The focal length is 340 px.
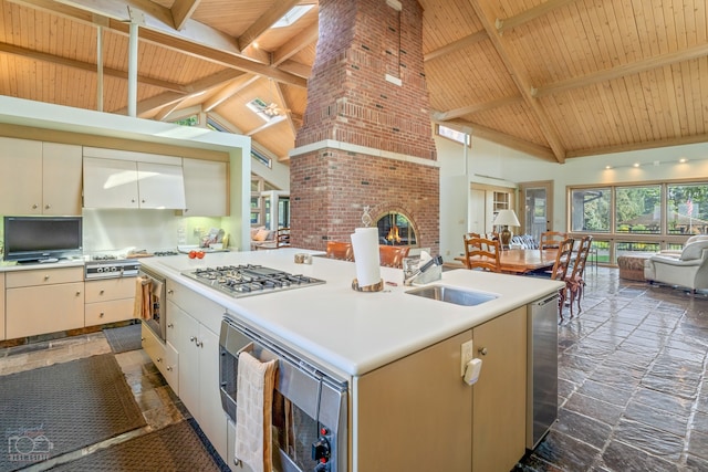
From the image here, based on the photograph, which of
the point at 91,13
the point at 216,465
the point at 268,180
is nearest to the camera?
the point at 216,465

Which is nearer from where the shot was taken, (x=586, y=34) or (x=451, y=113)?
(x=586, y=34)

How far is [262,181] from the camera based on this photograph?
1209 centimetres

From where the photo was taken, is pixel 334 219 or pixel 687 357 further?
pixel 334 219

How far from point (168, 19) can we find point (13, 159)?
2437 millimetres

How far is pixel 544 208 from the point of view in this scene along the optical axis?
9688 millimetres

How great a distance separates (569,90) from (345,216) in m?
5.27

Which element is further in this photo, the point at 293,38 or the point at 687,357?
the point at 293,38

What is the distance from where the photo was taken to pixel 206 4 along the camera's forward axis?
4527 mm

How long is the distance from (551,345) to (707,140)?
28.7ft

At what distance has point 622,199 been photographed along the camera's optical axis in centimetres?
852

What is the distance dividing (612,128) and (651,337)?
19.9 ft

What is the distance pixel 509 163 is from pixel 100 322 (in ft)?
33.9

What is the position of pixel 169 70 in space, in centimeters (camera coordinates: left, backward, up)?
(341, -636, 307)

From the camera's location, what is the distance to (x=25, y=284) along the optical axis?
328 cm

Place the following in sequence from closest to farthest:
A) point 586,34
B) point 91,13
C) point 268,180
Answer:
point 91,13 → point 586,34 → point 268,180

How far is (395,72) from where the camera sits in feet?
18.6

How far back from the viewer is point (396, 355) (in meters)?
0.96

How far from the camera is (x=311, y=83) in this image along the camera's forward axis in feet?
18.1

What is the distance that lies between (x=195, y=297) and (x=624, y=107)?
340 inches

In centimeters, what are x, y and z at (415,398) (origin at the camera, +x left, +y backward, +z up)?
(-19, -104, -49)

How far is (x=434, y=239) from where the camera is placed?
627 centimetres

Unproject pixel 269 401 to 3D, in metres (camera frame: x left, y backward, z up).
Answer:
(0.26, -1.08, -0.52)
